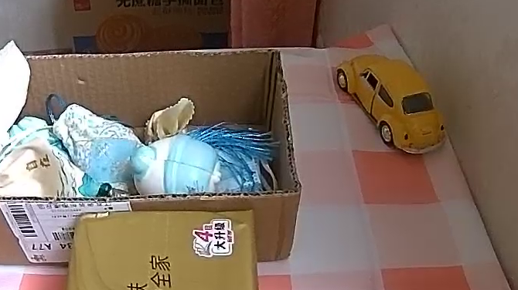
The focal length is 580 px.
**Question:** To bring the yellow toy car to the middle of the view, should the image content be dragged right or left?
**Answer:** left

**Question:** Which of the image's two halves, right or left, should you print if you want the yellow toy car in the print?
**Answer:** right

